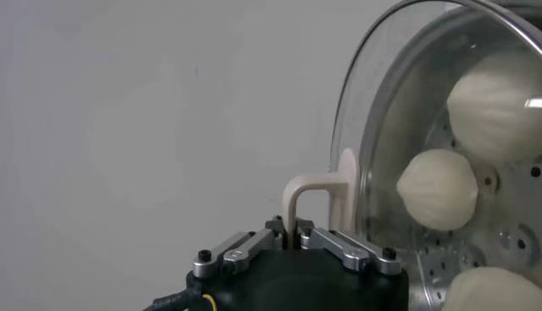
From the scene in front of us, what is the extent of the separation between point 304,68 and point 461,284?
0.377 metres

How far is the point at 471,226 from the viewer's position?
0.245 m

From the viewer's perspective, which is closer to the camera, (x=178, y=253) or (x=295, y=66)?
(x=295, y=66)

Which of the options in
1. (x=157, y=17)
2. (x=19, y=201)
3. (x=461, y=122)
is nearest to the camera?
(x=461, y=122)

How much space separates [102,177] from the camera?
49.8 centimetres

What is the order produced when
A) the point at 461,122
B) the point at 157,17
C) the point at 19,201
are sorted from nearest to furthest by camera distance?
1. the point at 461,122
2. the point at 157,17
3. the point at 19,201

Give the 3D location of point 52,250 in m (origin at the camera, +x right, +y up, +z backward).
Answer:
(-0.417, -0.174, -0.518)

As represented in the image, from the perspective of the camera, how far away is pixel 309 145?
1.621 ft

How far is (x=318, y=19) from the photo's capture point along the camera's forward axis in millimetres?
463

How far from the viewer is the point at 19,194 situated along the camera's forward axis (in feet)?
1.649

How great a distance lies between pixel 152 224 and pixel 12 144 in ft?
0.929

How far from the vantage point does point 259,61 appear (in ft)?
1.547

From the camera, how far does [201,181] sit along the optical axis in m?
0.500

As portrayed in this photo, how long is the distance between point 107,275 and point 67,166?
219 mm

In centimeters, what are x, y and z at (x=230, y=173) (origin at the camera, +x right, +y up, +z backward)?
(-7.7, -2.8, -49.9)

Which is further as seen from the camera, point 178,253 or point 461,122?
point 178,253

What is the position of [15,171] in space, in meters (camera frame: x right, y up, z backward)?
(-0.465, -0.023, -0.496)

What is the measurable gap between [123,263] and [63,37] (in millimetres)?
412

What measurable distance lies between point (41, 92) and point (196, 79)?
0.890ft

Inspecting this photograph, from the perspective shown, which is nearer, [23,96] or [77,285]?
[23,96]

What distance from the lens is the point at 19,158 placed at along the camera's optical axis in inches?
19.41

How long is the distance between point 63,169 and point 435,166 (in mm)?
581

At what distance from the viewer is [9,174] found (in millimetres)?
497
